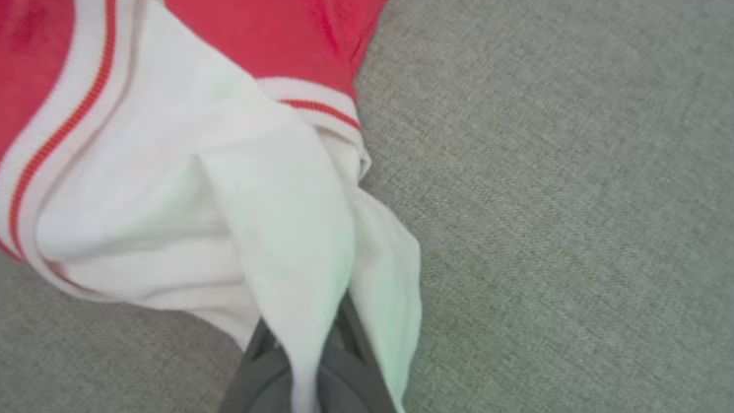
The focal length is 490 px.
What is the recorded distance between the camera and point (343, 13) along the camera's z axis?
0.149m

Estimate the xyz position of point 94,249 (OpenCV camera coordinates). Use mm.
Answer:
(-53, 9, 90)

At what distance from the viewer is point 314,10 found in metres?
0.146

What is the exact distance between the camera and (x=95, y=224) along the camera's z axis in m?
0.088

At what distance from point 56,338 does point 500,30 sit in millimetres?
161

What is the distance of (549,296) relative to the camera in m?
0.139

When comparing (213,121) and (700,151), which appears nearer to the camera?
(213,121)

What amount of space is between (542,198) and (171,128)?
106 mm

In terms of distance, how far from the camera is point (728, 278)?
152mm

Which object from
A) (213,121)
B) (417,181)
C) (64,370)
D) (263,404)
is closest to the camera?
(263,404)

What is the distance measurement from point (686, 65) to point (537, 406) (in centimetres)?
12.9

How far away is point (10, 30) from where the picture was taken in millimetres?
92

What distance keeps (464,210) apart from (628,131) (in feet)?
0.205

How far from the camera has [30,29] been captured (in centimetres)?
9.1

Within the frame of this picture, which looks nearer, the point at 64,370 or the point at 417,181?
the point at 64,370

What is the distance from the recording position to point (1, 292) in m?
0.116

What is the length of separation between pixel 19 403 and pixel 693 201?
0.641 ft

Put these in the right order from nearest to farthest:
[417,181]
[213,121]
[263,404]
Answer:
[263,404], [213,121], [417,181]

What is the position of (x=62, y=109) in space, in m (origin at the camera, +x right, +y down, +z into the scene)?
(-0.060, -0.019, 0.090)

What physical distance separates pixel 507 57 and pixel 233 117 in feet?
0.352

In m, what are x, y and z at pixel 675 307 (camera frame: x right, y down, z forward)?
(0.084, 0.028, 0.145)

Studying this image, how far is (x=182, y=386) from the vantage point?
116 mm

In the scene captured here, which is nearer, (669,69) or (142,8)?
(142,8)
